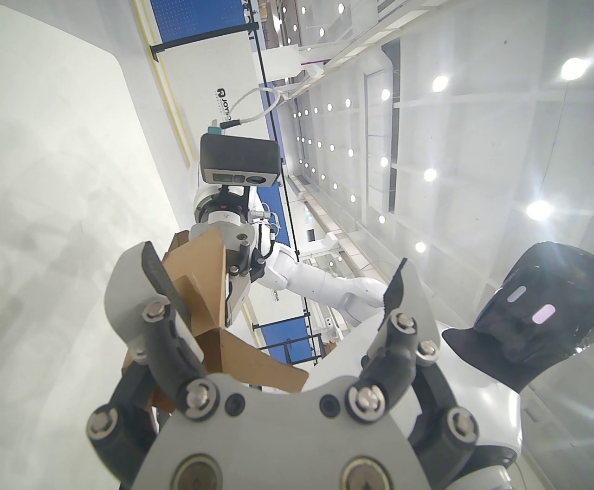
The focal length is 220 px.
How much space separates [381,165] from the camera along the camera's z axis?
4947 millimetres

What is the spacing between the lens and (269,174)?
0.190 m

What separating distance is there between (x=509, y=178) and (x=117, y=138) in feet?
13.114

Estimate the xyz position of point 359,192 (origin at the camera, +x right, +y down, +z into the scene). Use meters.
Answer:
(2.023, -1.520, 5.918)

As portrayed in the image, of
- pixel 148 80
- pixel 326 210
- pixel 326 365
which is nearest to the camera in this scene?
pixel 326 365

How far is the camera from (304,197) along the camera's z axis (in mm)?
6867

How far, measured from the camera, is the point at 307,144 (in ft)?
22.757

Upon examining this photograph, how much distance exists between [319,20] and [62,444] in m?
7.209

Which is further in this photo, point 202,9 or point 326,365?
point 202,9

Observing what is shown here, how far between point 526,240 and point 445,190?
1.350 meters

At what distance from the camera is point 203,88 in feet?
7.929

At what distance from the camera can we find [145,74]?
2025 millimetres

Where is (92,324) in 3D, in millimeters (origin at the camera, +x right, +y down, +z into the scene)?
(-276, 109, 305)

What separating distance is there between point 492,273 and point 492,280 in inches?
4.51

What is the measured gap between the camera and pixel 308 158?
23.352ft

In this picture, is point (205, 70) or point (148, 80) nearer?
point (148, 80)

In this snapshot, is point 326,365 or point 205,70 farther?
point 205,70

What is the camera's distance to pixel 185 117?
254.2 cm

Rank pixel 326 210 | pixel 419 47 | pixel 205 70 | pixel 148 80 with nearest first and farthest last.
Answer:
pixel 148 80, pixel 205 70, pixel 419 47, pixel 326 210

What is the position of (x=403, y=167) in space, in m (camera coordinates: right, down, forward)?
(2.355, -1.611, 4.292)

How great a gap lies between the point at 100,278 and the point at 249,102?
109.90 inches

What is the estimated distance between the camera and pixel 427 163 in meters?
3.782

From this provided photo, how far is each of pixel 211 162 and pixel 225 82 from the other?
114.92 inches
